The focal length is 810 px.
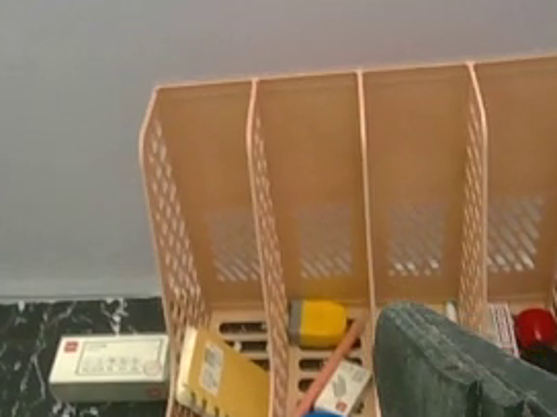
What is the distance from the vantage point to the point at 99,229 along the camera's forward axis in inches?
32.69

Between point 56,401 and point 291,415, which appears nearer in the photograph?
point 291,415

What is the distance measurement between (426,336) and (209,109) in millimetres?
526

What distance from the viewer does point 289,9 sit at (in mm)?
677

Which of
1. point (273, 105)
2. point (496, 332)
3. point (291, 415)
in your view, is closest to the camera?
point (273, 105)

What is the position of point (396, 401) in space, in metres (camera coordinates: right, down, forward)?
(0.020, 0.033, 0.141)

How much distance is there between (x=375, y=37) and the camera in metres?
0.692

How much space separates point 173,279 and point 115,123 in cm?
17.8

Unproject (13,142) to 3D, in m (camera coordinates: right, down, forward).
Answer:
(-0.259, -0.065, 0.765)

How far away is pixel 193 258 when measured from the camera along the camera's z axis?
0.746 metres

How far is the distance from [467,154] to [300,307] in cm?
21.6

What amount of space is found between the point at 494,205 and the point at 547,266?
86 millimetres

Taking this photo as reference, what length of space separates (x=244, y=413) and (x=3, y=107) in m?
0.361

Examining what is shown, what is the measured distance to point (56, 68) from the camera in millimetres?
715

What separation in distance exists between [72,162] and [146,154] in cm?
20.6

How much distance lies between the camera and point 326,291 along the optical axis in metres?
0.774

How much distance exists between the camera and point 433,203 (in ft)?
2.293

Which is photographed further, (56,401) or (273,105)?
(56,401)

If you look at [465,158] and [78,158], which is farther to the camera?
[78,158]

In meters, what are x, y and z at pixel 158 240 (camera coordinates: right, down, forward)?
(-0.094, 0.025, 0.622)

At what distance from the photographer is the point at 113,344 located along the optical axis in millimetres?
750

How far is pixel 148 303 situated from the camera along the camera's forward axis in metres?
0.833

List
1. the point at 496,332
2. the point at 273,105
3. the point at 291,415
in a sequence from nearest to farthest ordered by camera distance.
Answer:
the point at 273,105
the point at 291,415
the point at 496,332
